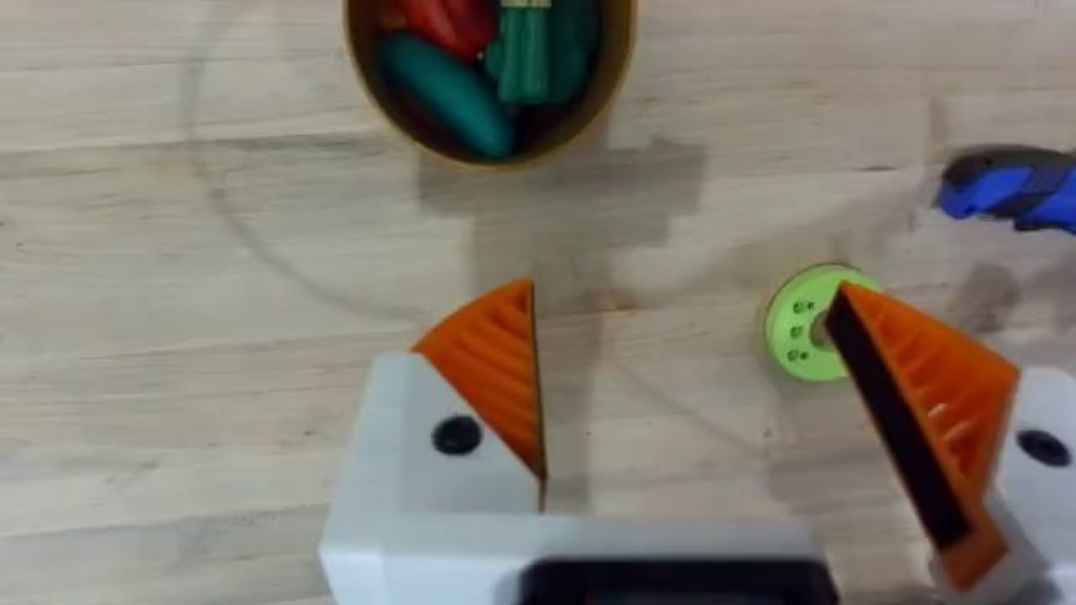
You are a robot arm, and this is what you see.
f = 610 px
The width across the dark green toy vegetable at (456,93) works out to 1.3 inches.
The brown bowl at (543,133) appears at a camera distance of 13.8 inches.
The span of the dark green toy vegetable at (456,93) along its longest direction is 3.3 inches.
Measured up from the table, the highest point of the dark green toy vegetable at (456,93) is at 3.4 inches.
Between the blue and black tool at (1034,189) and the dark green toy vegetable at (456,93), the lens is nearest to the dark green toy vegetable.
